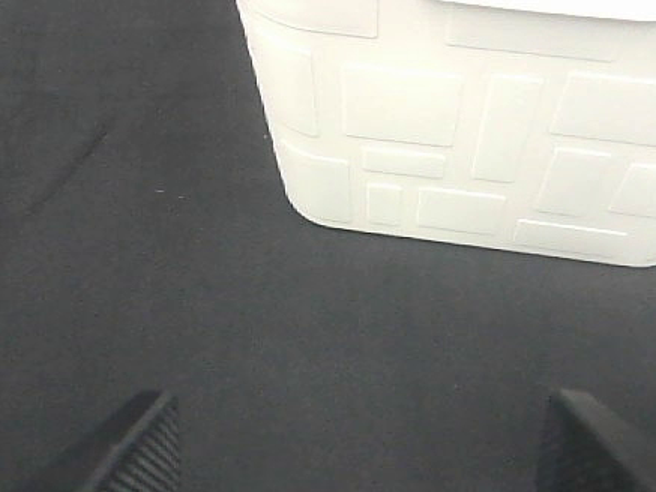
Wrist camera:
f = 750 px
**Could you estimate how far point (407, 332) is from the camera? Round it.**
Approx. 36 cm

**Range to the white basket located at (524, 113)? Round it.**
Approx. 29 cm

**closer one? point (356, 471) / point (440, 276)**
Point (356, 471)

